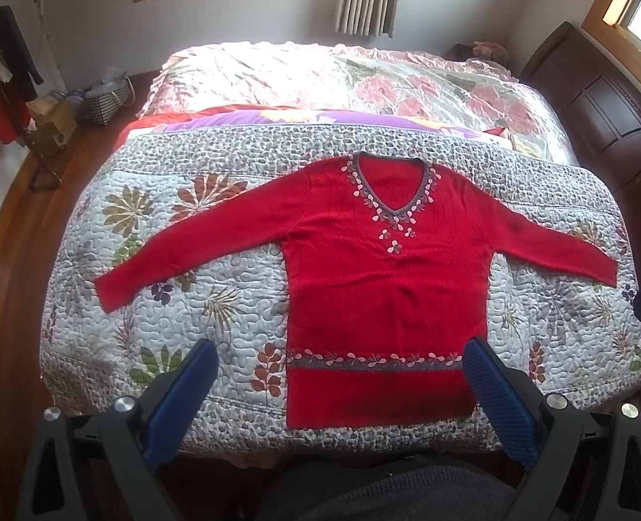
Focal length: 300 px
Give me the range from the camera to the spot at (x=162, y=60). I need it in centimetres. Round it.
about 167 cm
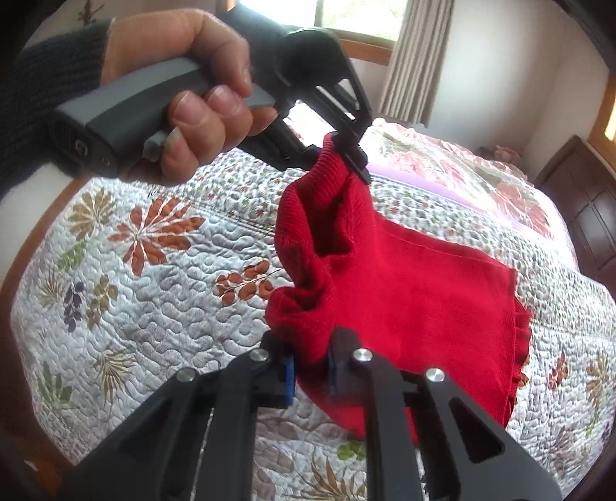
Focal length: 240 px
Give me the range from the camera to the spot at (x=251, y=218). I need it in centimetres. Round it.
about 35 cm
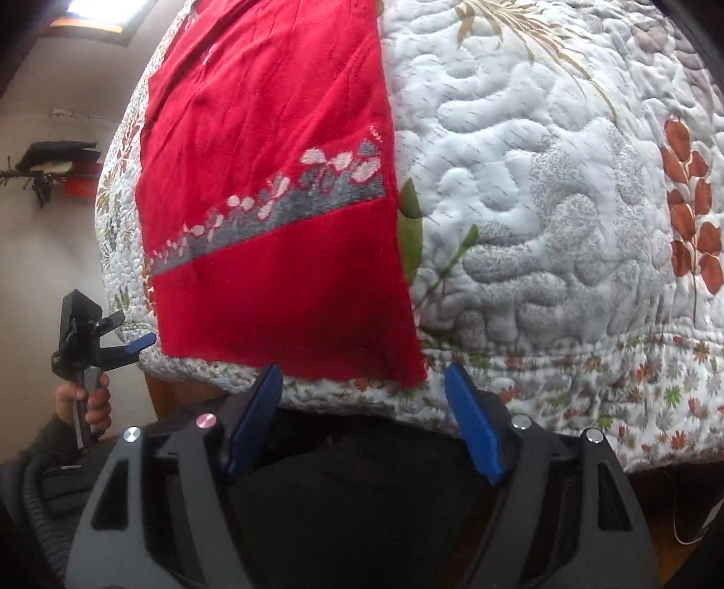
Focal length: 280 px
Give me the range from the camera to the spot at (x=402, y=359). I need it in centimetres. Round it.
about 15 cm
